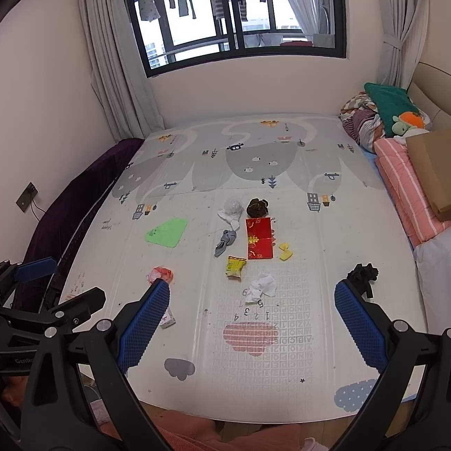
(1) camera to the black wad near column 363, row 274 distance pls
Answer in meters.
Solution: The camera is 0.593 meters from the black wad near column 363, row 274.
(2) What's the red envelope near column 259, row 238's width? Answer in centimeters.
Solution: It's about 9.1 centimeters across.
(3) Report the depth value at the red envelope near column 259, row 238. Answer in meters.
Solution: 0.787 meters, roughly.
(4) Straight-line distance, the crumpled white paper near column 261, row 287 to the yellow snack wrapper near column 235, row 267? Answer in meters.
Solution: That's roughly 0.109 meters.
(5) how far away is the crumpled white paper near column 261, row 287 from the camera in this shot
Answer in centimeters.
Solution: Around 67.4 centimeters.
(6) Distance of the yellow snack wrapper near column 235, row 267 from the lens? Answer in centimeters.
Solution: Depth: 70.0 centimeters.
